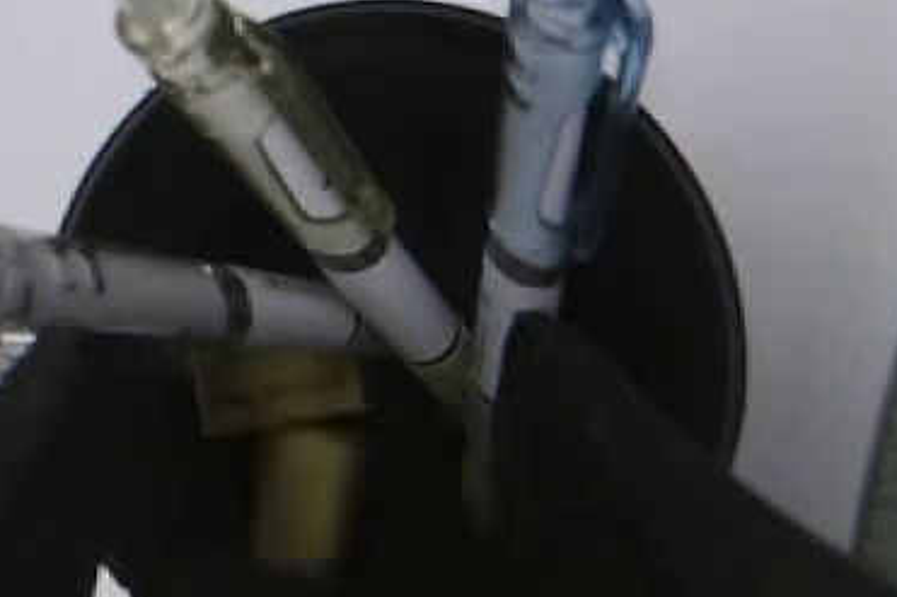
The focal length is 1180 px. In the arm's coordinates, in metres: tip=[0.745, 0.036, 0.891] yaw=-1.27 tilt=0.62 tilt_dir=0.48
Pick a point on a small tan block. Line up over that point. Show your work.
Small tan block: at (296, 441)
Spot straight below the gripper: (346, 405)
Offset right in the image ≈ -0.008 m
Offset up in the image ≈ -0.006 m
Image right, in the arm's axes = (cos(yaw), sin(yaw)) = (cos(-1.27), sin(-1.27)) = (0.296, -0.955)
Image up, in the arm's axes = (-sin(yaw), cos(yaw)) = (0.955, 0.296)
Move = offset right * image right + offset up * image up = -0.008 * (0.296, -0.955) + (-0.006) * (0.955, 0.296) = (-0.008, 0.006) m
New position = tip + move = (0.745, 0.036) + (-0.008, 0.006) = (0.737, 0.042) m
Distance to move = sqrt((-0.008)^2 + 0.006^2) = 0.010 m
Lined up already (within 0.02 m)? 0.010 < 0.02, so yes
